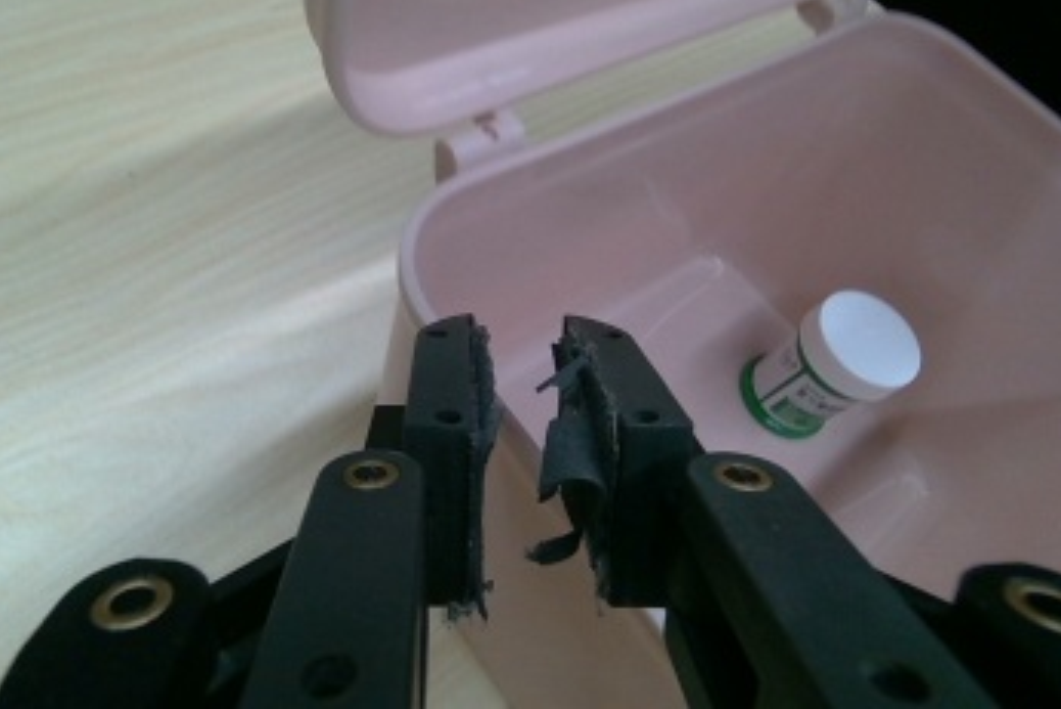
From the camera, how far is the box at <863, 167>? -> 25.3 cm
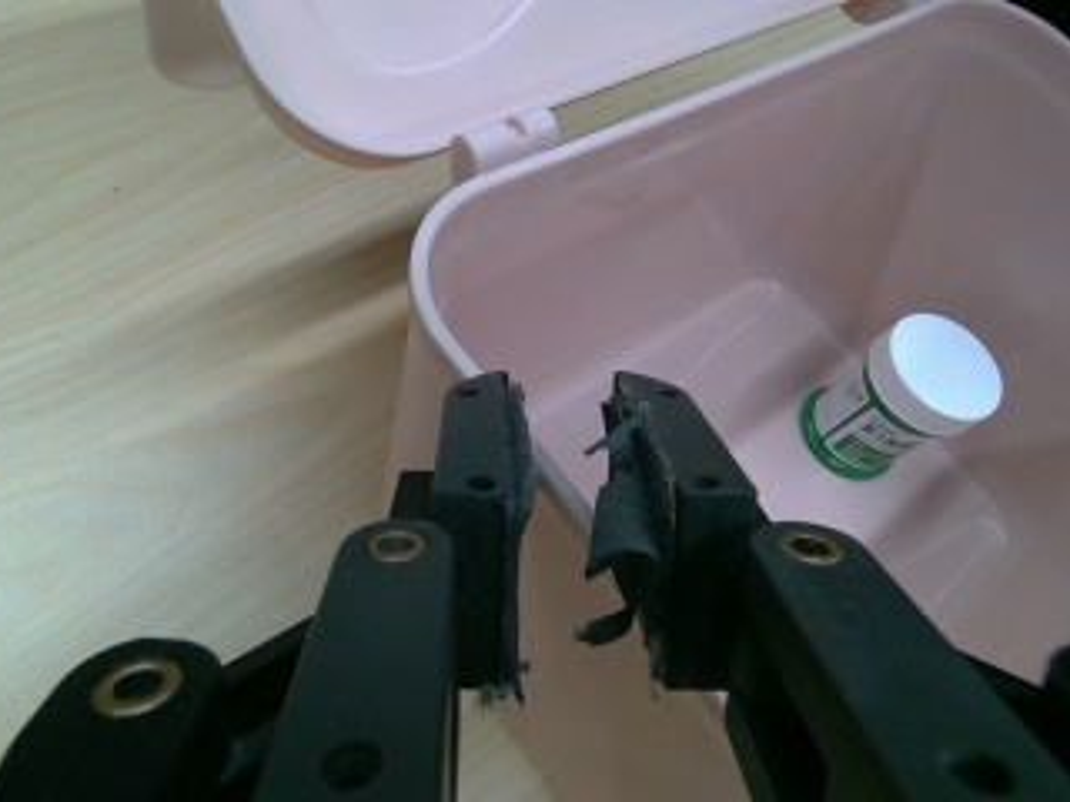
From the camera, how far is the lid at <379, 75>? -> 18.0 cm
